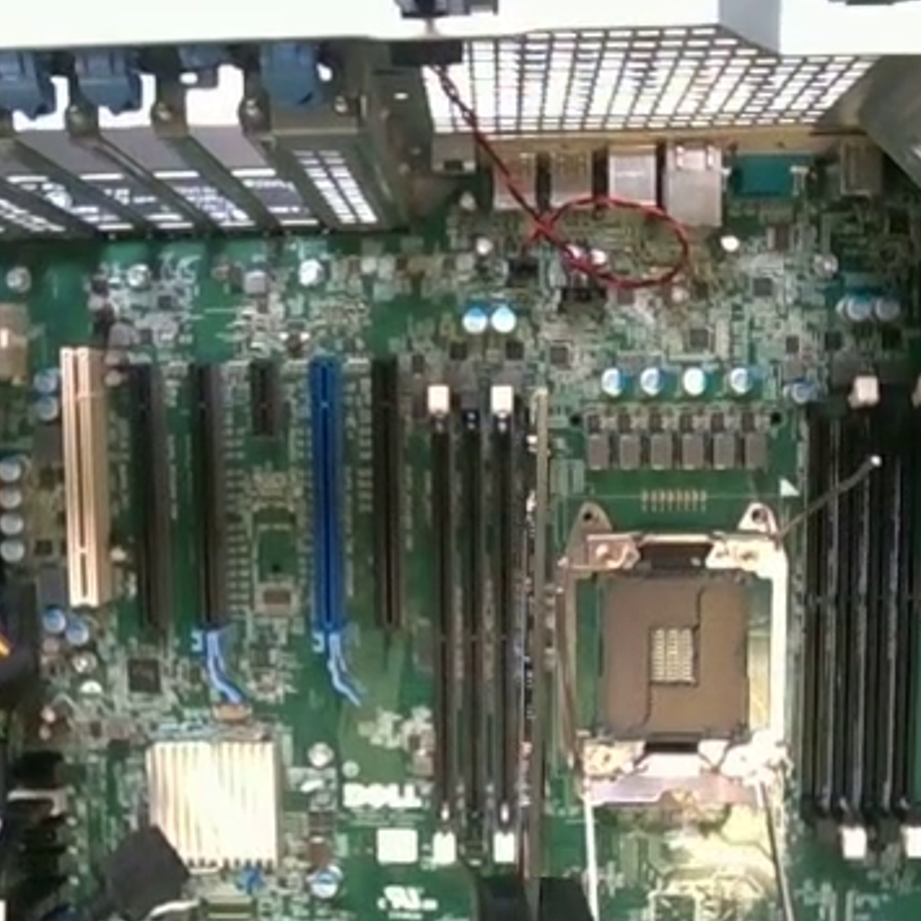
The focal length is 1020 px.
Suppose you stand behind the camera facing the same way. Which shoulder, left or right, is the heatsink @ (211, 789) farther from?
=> right
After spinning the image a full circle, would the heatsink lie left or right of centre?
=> left
